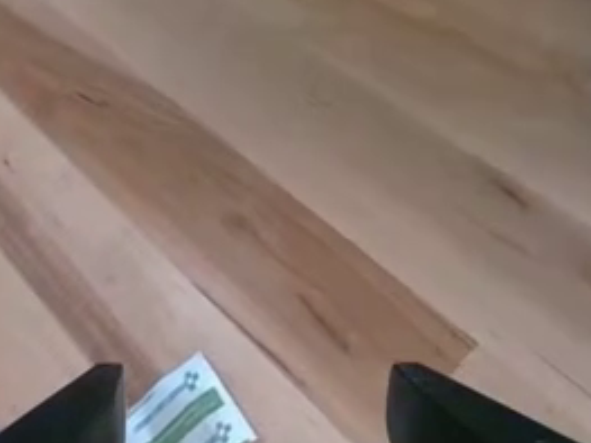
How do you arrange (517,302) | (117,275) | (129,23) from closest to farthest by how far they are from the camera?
(517,302), (117,275), (129,23)

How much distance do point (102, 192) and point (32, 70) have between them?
80mm

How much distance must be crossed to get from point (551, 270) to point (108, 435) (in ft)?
0.504

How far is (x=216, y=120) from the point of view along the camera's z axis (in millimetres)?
267

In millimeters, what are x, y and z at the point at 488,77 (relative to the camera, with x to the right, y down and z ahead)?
(59, -45, 240)

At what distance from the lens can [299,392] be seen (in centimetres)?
21.5

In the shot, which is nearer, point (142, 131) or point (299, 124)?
point (299, 124)

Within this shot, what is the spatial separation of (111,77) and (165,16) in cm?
3.3

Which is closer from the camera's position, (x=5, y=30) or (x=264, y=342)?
(x=264, y=342)

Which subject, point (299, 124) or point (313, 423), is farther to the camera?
point (299, 124)

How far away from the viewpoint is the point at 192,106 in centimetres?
27.3

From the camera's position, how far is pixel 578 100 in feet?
0.747

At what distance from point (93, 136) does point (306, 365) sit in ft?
0.431

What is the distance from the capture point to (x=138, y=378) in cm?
23.3

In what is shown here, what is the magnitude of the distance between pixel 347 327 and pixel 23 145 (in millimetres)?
162

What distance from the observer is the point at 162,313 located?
0.240 m

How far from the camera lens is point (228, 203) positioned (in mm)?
251

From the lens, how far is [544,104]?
0.230 m

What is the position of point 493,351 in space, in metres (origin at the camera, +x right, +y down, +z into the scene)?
(0.053, 0.036, 0.204)

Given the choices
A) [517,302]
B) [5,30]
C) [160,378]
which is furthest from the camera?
[5,30]

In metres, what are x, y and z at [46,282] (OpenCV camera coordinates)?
(-0.093, 0.022, 0.261)

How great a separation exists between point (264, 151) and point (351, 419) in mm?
97

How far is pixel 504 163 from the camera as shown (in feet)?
0.743
